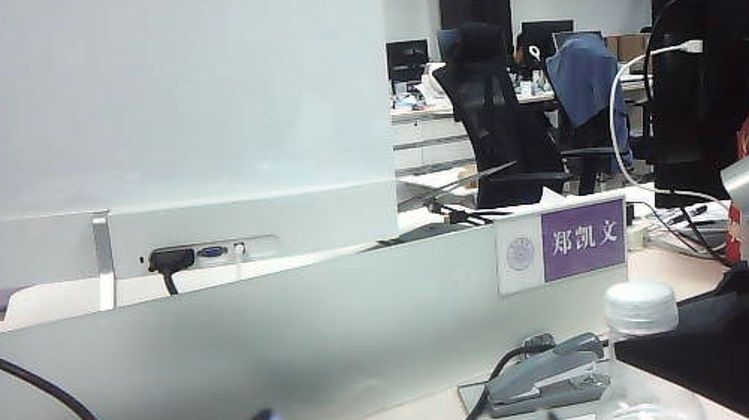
(1) Is the right half of the image free of the whitish rounded cap at (640, 308)?
Solution: no
(2) Would turning the camera right reduce the error in centring the whitish rounded cap at (640, 308)?
Solution: yes
